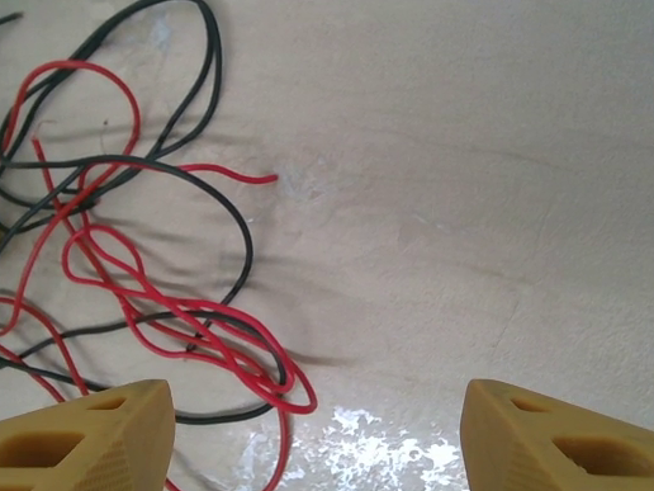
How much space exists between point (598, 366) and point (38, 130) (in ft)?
0.98

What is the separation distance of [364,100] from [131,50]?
0.435 ft

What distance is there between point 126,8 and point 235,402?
20.5 cm

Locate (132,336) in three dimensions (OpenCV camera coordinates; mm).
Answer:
(-98, 46, 250)

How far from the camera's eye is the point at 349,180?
8.22 inches

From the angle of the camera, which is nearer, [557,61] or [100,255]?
[557,61]

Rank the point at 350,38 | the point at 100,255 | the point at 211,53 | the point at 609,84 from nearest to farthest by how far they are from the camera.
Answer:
1. the point at 609,84
2. the point at 350,38
3. the point at 211,53
4. the point at 100,255

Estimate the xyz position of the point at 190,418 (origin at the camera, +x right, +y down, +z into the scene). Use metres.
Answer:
(-0.064, 0.081, 0.237)

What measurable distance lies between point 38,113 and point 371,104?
0.649 ft

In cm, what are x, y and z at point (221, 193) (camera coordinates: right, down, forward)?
(-4.6, -2.3, 21.7)

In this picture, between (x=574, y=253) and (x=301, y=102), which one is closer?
(x=574, y=253)

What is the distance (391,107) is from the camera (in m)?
0.20

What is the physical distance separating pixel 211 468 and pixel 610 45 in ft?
0.79

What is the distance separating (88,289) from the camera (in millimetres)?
262

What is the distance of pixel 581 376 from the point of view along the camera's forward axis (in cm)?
17.8

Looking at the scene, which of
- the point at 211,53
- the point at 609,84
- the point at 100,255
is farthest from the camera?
the point at 100,255

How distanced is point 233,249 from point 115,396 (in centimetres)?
14.7

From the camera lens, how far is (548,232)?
181 millimetres

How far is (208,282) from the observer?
9.22 inches

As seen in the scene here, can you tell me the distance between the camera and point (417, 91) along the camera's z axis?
0.20m

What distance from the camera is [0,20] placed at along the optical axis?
28.7 cm

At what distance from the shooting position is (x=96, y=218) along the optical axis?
0.852 feet

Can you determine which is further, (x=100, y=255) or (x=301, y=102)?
(x=100, y=255)
